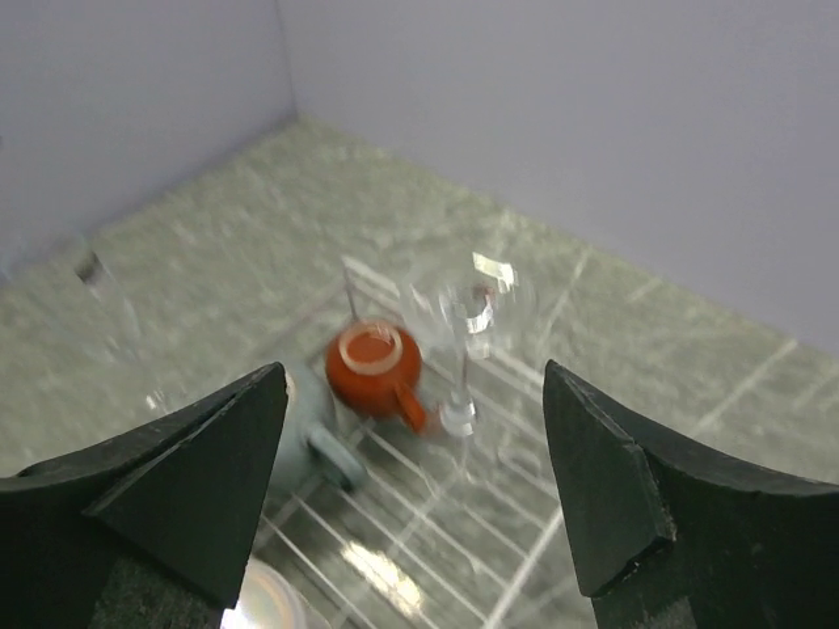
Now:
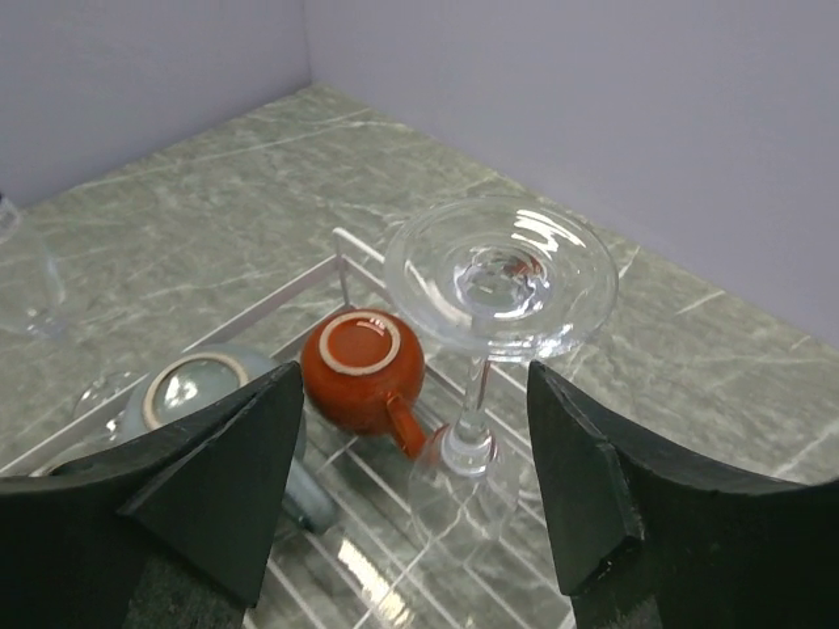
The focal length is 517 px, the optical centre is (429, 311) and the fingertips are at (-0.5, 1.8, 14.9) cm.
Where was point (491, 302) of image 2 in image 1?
[465, 314]
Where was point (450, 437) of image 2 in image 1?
[446, 411]
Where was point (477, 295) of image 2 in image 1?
[455, 310]
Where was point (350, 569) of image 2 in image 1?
[380, 519]
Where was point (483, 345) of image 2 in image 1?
[462, 344]
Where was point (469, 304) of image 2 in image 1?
[450, 317]
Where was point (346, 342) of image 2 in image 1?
[361, 350]
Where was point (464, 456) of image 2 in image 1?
[458, 425]
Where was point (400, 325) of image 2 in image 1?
[400, 332]
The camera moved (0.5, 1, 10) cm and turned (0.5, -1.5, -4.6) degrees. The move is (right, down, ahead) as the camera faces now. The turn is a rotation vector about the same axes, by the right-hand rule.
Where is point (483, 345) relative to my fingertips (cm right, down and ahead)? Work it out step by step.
In image 1: (462, 344)
Lens distortion: small, but there's too little parallax to triangulate reliably
Depth by eye ≈ 13.8 cm
Right of the camera = (x - centre x) · depth / focal length = (483 - 429) · 13.8 / 517 = 1.4 cm
Down from the camera = (y - centre y) · depth / focal length = (345 - 311) · 13.8 / 517 = 0.9 cm
Offset = (right, down, depth) - fingertips = (1.4, 0.9, 13.8) - (-0.5, 1.8, 14.9) = (1.9, -0.9, -1.1) cm
If I closed now, would that point be between the fingertips? maybe
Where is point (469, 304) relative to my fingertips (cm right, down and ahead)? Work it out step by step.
In image 1: (450, 317)
Lens distortion: small, but there's too little parallax to triangulate reliably
Depth by eye ≈ 14.7 cm
Right of the camera = (x - centre x) · depth / focal length = (469 - 429) · 14.7 / 517 = 1.1 cm
Down from the camera = (y - centre y) · depth / focal length = (304 - 311) · 14.7 / 517 = -0.2 cm
Offset = (right, down, depth) - fingertips = (1.1, -0.2, 14.7) - (-0.5, 1.8, 14.9) = (1.6, -2.0, -0.2) cm
If I closed now, would that point be between the fingertips? maybe
